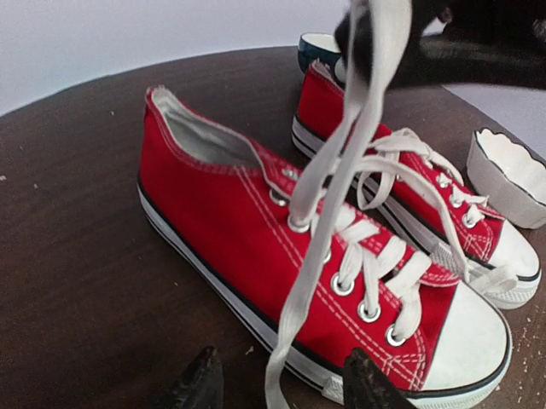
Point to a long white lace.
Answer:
(337,145)

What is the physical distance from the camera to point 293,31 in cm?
52.2

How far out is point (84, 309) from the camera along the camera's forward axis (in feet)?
0.43

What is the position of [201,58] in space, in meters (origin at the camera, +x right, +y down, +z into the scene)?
(-0.126, -0.248, 0.404)

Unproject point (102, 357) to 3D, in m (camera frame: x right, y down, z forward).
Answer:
(-0.091, 0.074, 0.116)

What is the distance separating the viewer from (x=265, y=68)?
39.6 cm

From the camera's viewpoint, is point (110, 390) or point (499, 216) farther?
point (499, 216)

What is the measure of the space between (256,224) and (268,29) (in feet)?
1.70

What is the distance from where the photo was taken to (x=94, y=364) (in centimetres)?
11.2

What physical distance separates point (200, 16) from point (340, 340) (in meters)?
0.50

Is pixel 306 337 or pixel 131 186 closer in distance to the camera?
pixel 306 337

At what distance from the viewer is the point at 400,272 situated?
0.12 m

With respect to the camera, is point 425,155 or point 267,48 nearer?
point 425,155

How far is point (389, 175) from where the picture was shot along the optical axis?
18.2 cm

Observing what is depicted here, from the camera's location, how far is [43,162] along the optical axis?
0.20 m

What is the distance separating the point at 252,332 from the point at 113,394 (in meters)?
0.08

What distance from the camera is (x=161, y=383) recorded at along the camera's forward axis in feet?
0.38

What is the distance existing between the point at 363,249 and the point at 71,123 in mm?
315
